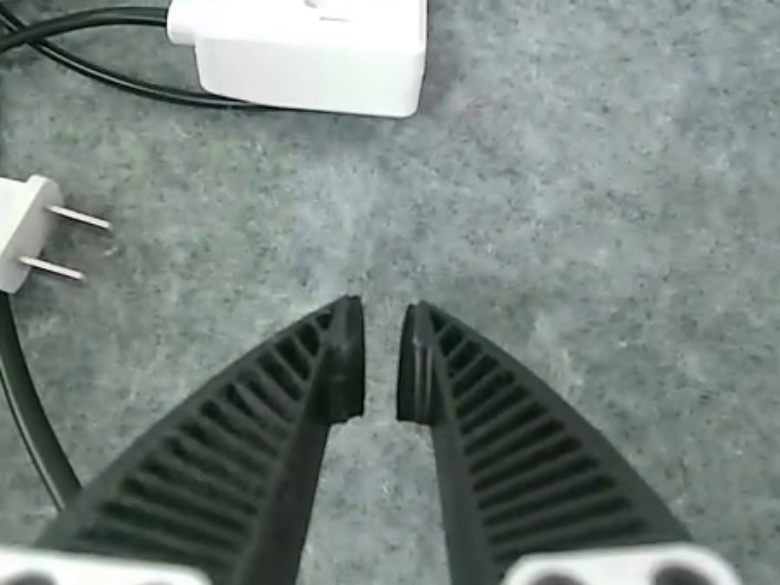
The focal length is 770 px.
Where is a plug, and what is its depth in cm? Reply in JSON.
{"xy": [307, 40], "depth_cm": 16.7}
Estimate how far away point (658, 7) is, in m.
0.202
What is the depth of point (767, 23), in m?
0.201
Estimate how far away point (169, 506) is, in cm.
8.4
